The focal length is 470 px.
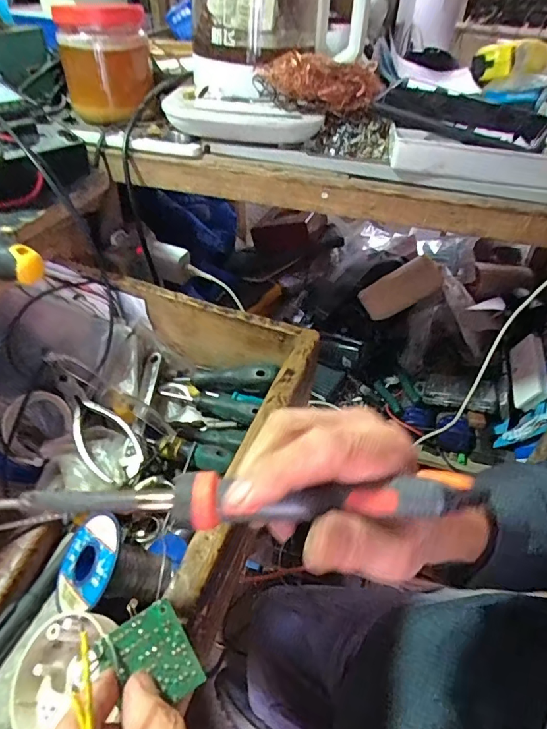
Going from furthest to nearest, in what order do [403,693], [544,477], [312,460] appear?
[403,693] → [544,477] → [312,460]

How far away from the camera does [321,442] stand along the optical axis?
0.665 feet

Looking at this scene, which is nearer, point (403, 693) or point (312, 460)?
point (312, 460)

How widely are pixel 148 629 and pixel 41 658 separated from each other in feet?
0.287

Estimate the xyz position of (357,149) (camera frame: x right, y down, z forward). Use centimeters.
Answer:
(8.4, -21.3, 46.7)

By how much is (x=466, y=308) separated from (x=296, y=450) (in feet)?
1.956

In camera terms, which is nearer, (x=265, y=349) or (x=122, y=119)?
(x=265, y=349)

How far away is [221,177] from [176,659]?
409mm

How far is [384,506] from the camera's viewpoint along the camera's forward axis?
0.211 m

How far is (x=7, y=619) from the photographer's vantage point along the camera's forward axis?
30.2cm

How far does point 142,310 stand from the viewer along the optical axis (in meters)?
0.473

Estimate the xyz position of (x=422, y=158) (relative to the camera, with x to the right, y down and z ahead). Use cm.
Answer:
(13.5, -18.6, 42.4)

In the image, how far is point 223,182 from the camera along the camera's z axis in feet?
1.548

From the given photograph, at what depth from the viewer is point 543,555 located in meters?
0.294

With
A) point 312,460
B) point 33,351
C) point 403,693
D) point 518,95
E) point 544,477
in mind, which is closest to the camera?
point 312,460

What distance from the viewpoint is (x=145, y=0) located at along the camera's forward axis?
0.848m

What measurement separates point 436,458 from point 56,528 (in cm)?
52.7

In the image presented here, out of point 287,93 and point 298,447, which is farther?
point 287,93

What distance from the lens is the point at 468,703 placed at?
340 millimetres

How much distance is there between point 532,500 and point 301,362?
19.6cm

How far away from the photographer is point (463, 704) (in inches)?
13.44

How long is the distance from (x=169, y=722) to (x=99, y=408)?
281 millimetres

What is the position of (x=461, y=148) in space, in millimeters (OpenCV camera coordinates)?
(167, -191, 416)
